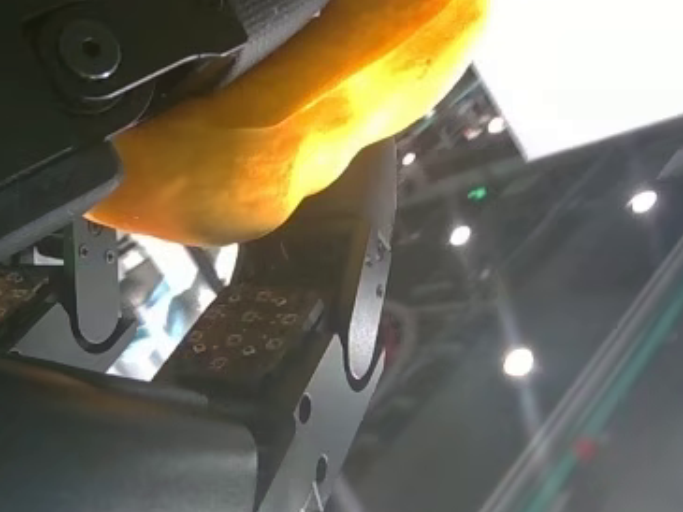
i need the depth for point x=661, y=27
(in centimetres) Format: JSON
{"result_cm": 228.7}
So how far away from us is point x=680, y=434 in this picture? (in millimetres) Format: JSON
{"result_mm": 3177}
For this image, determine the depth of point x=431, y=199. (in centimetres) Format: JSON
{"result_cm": 605.7}
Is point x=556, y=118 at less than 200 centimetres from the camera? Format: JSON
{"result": false}
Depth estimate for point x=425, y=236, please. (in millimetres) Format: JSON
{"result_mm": 6071}
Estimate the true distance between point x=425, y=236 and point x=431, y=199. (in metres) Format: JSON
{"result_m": 0.309}
